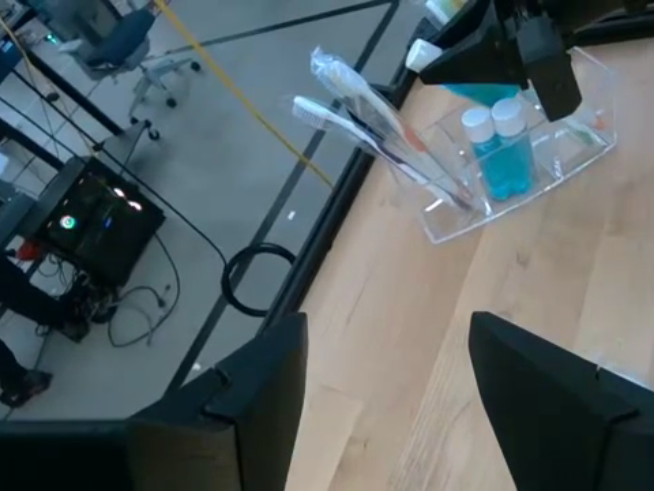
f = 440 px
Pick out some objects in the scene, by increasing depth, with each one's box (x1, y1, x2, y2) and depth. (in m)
small blue bottle: [461, 108, 514, 200]; 0.345 m
wrapped toothbrush: [311, 48, 481, 207]; 0.349 m
wrapped toothbrush: [292, 95, 471, 210]; 0.356 m
small blue bottle: [490, 98, 534, 195]; 0.363 m
clear plastic organizer: [390, 49, 617, 244]; 0.398 m
office chair: [61, 8, 202, 124]; 3.070 m

